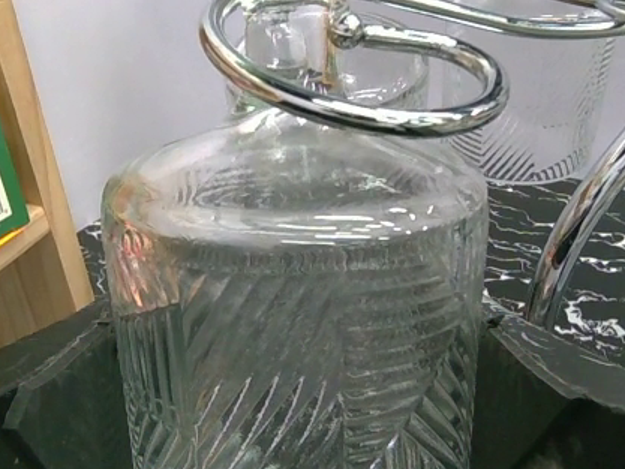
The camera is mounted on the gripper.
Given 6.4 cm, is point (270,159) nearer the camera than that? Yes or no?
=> No
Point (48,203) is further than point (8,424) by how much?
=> 20.6 cm
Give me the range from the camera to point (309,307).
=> 7.6 cm
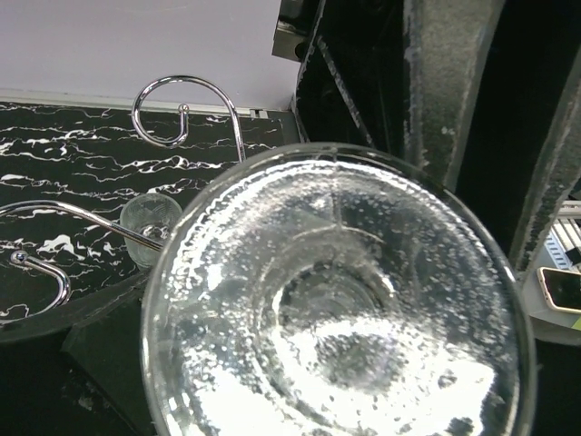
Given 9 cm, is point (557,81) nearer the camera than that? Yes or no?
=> Yes
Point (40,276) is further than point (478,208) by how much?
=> 36.6 cm
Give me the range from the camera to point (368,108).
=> 9.0 cm
